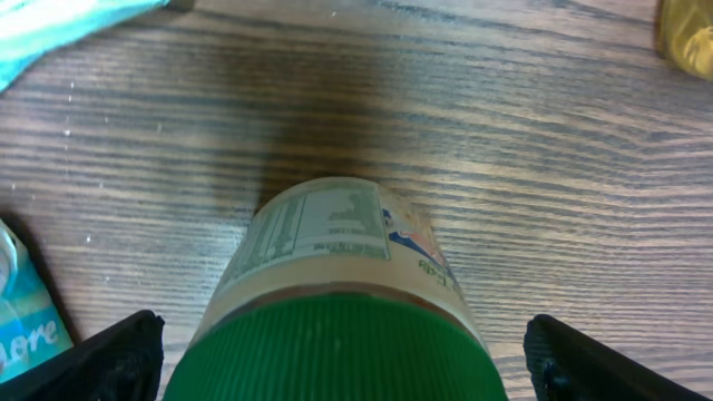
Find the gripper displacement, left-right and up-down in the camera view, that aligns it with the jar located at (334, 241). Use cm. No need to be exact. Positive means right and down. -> 0, -3
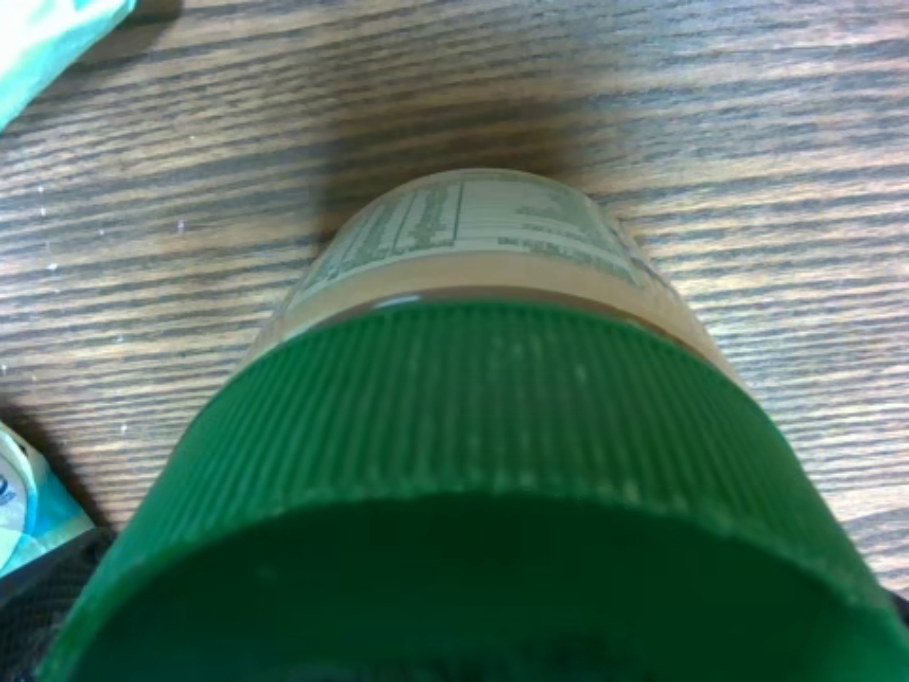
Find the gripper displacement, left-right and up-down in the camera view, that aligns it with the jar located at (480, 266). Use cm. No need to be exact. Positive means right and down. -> 0, -5
